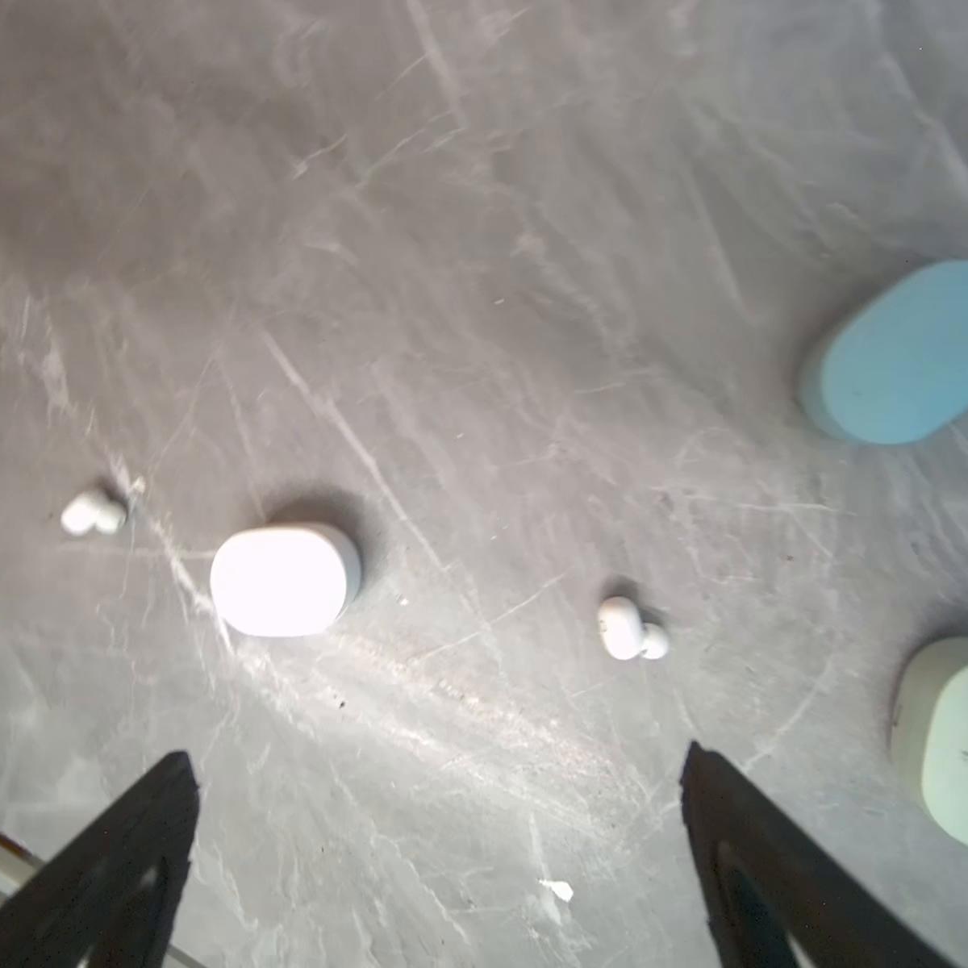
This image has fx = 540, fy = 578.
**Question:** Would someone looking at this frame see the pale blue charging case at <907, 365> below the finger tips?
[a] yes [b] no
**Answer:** b

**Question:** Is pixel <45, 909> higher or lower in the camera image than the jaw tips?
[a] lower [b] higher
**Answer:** a

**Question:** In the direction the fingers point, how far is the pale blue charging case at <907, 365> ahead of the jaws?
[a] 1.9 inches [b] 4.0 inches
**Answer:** b

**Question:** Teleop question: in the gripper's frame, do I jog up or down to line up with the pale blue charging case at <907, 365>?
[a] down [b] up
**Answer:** b

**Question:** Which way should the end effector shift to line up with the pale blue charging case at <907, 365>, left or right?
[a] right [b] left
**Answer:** a

